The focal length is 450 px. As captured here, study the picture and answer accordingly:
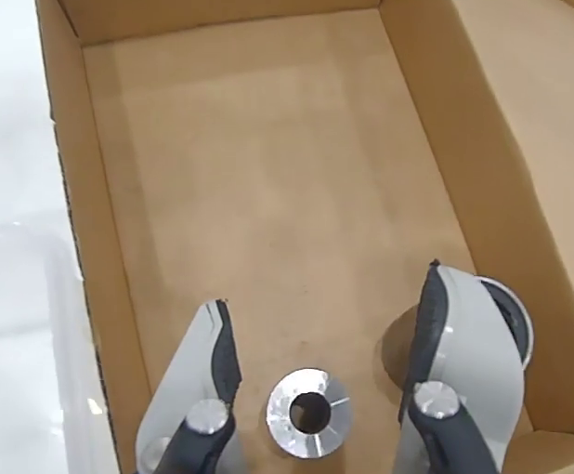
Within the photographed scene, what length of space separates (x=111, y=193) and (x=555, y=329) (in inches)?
10.08

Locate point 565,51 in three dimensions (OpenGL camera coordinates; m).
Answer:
(0.196, 0.134, -0.310)

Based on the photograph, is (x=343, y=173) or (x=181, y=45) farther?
(x=181, y=45)

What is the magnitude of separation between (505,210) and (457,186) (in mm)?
44

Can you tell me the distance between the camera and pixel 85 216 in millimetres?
215

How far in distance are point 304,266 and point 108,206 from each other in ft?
0.37

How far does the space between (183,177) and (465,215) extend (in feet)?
0.57

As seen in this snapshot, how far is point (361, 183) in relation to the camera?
28.4 cm

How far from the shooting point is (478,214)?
259mm

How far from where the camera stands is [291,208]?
0.28m

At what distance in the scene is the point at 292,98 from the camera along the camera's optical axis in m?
0.30

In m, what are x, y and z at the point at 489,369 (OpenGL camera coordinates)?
(0.044, -0.029, -0.090)

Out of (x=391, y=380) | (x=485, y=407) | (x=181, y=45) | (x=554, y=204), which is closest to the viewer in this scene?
(x=485, y=407)

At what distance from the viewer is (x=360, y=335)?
24.9cm

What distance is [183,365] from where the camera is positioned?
0.10m

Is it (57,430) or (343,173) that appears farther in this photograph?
(343,173)

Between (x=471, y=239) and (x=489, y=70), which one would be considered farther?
(x=471, y=239)

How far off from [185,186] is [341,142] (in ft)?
0.33

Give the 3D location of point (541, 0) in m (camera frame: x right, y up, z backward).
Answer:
(0.188, 0.177, -0.329)

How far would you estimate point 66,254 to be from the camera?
16.4 centimetres

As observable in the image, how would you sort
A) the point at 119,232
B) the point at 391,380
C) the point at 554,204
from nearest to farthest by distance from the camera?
the point at 554,204 < the point at 391,380 < the point at 119,232

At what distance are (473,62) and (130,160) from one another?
204mm

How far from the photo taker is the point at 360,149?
29.3 centimetres
